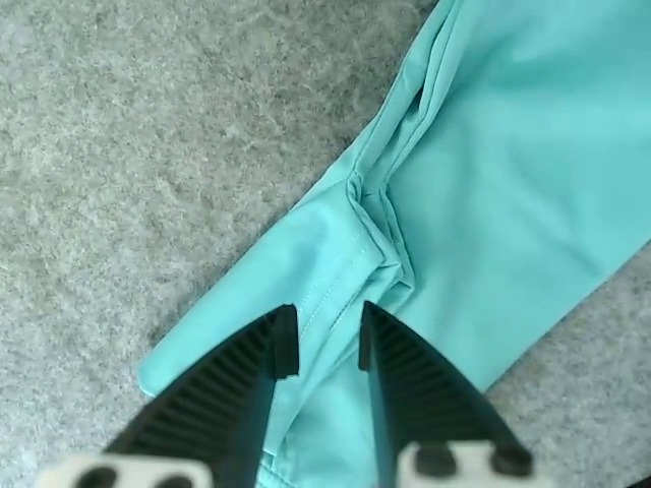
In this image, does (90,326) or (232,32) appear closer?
(232,32)

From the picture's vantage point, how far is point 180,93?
0.684ft

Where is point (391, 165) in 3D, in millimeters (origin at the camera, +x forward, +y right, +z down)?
(196, 29, -34)

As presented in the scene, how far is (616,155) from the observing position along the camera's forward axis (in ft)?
0.67

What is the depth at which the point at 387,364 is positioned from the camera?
10.6 centimetres

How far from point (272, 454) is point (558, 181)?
7.07 inches

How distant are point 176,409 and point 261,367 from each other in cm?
2.2

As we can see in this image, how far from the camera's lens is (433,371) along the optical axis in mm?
102

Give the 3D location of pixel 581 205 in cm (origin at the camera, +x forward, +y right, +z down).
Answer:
(20.9, 11.7, -1.8)

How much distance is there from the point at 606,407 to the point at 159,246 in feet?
0.77

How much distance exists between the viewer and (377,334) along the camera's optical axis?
0.12 metres

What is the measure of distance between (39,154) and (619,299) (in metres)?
0.28

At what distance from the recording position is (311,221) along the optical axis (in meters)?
0.19

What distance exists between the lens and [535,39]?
7.65 inches

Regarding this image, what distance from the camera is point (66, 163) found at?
21.9 centimetres

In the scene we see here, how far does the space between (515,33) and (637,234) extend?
10.6 cm

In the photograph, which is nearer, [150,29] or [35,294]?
[150,29]

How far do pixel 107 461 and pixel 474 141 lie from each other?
0.18 meters

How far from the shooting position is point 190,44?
20.4 centimetres

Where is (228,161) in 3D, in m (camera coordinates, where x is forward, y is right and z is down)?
(0.213, -0.044, -0.039)

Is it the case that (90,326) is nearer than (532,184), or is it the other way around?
(532,184)
